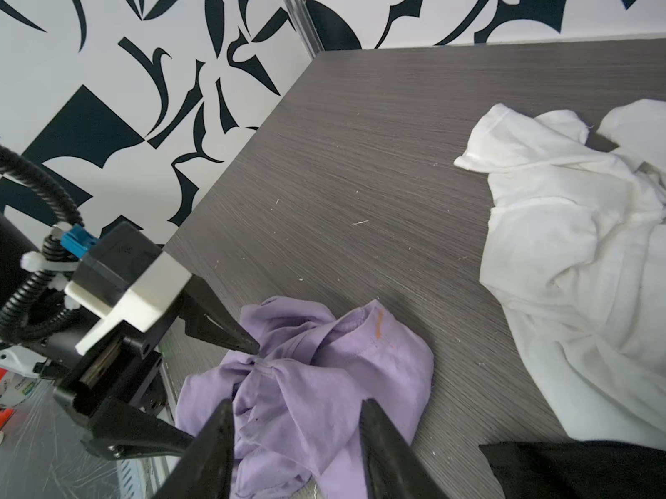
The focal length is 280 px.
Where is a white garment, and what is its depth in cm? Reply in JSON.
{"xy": [598, 272], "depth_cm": 21.6}
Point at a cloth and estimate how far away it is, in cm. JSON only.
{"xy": [268, 385], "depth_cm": 24.9}
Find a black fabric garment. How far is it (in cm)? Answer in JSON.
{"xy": [604, 470], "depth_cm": 18.7}
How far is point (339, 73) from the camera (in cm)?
62.5
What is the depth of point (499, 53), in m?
0.41
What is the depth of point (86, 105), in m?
0.56
